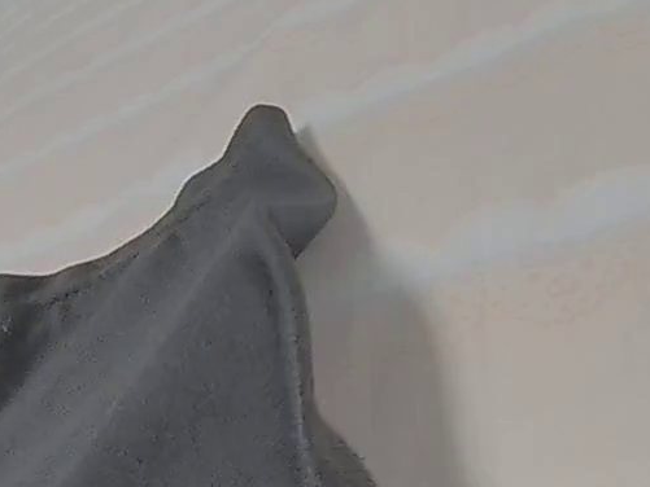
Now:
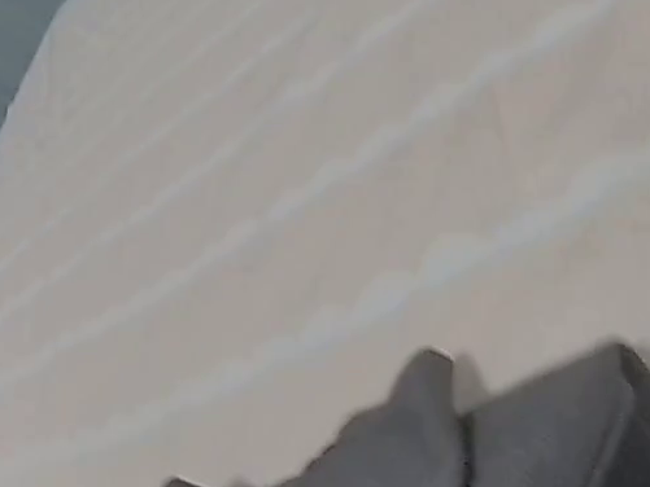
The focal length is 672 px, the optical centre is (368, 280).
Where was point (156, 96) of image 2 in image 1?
[40, 105]
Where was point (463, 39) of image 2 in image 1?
[450, 166]
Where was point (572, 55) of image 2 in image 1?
[638, 262]
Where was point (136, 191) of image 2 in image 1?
out of view
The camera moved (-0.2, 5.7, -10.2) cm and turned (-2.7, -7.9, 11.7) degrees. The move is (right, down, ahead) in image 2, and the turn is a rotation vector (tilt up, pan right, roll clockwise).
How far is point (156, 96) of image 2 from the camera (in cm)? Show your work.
Same point in image 1: (40, 105)
Lens distortion: too large to triangulate
Estimated depth ≈ 51.6 cm
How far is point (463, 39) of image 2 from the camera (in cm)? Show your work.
Same point in image 1: (450, 166)
Lens distortion: too large to triangulate
Estimated depth ≈ 26.9 cm
